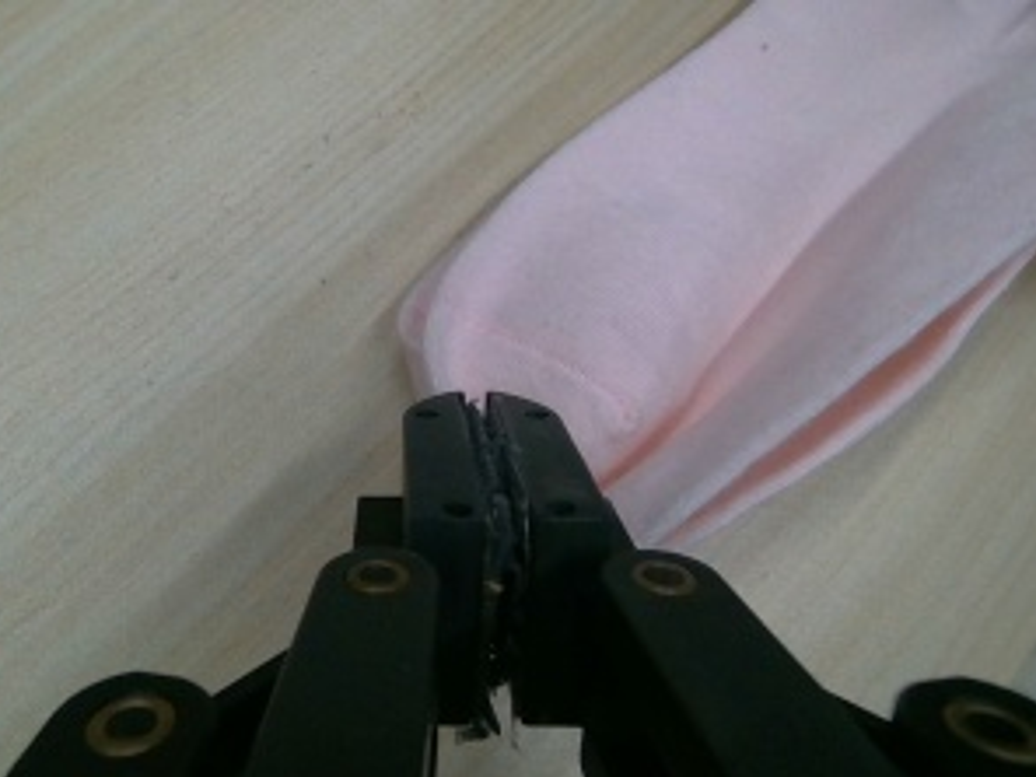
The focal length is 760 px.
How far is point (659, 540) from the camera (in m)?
0.111
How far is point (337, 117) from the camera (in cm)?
14.1
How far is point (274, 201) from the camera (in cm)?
13.6
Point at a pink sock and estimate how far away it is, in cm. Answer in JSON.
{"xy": [722, 285], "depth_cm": 12.8}
